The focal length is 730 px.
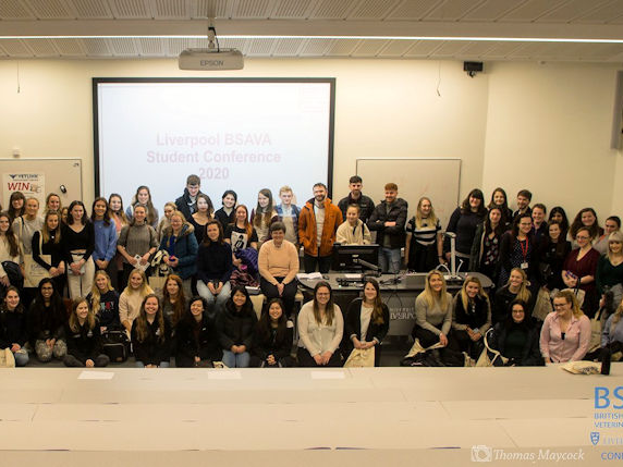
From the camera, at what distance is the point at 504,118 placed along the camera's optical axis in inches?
362

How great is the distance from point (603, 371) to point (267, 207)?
5076 mm

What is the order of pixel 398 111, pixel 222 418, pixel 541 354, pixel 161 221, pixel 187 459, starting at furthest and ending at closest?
1. pixel 398 111
2. pixel 161 221
3. pixel 541 354
4. pixel 222 418
5. pixel 187 459

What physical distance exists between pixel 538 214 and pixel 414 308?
6.26 feet

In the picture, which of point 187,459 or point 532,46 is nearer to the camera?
point 187,459

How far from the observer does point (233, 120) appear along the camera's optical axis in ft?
30.8

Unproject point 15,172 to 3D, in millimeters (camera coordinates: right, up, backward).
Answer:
(-3713, 766, -9230)

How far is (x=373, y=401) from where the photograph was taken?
10.8 ft

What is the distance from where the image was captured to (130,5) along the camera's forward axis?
210 inches

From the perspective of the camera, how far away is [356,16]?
18.3ft

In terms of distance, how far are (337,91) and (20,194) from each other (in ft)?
13.2

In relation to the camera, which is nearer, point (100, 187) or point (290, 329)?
point (290, 329)

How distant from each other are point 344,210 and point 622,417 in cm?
631

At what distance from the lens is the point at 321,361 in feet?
20.4

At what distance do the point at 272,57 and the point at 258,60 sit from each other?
0.91 metres

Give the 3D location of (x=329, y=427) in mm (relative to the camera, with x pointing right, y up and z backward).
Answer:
(63, -679, -2560)

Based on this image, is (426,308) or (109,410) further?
(426,308)

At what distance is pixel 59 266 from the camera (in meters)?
7.43

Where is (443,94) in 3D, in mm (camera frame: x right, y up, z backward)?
(1725, 1818, -9520)

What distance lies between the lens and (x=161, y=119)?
933 cm

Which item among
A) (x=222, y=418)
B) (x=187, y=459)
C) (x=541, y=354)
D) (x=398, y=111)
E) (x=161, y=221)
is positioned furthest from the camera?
(x=398, y=111)

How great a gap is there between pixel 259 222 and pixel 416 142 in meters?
2.54

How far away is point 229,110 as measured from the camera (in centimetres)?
938
